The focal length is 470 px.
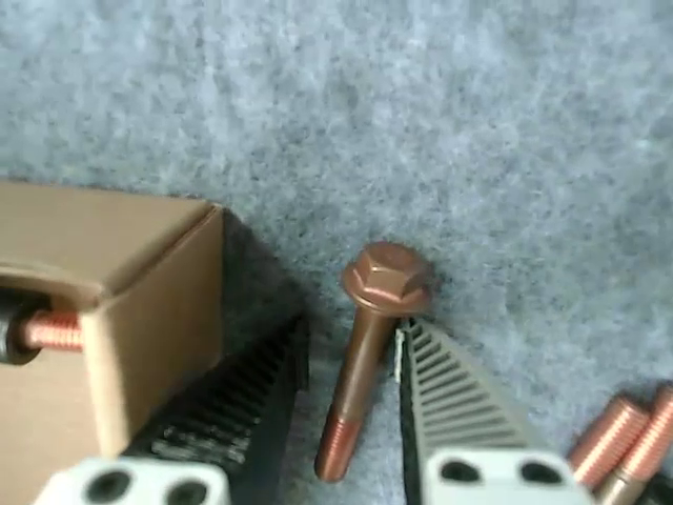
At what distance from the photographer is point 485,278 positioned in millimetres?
114

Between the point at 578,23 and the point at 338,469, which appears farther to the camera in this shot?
the point at 338,469

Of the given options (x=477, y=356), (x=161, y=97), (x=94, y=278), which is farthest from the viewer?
(x=477, y=356)

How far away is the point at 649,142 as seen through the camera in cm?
9.9

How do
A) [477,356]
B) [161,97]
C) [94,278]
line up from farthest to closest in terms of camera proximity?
[477,356] > [161,97] > [94,278]

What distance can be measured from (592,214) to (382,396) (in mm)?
70

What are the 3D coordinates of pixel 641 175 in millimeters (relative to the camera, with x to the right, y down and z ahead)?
(65, -17, 102)

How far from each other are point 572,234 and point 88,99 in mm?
112

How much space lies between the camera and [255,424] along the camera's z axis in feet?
0.292

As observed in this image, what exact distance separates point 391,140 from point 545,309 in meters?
0.056

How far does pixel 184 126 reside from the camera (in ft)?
0.345

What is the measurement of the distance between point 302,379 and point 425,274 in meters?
0.044

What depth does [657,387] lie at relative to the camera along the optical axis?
0.405ft

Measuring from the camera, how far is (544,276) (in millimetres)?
113

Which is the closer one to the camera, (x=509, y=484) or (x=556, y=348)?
(x=509, y=484)

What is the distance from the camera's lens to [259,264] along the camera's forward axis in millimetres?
118

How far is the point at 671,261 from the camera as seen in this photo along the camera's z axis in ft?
0.358

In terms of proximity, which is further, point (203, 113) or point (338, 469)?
point (338, 469)

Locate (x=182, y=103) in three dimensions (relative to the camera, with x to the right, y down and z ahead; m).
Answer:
(-0.033, -0.032, 0.103)

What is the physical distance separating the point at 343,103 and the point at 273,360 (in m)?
0.058

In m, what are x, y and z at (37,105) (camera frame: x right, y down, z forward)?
(-0.067, -0.033, 0.106)

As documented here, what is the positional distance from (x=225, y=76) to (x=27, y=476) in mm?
142

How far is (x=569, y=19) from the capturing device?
9.1 centimetres
